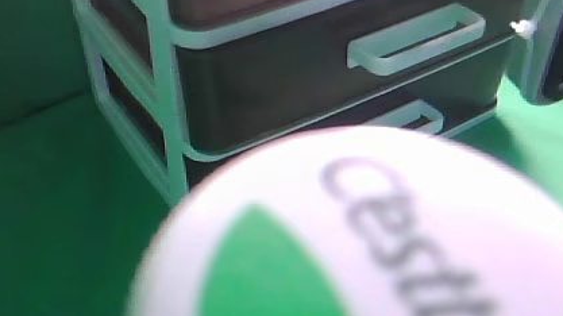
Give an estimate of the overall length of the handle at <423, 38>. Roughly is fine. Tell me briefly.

It's about 11 cm long.

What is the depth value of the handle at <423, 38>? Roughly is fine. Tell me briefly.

Its depth is about 49 cm.

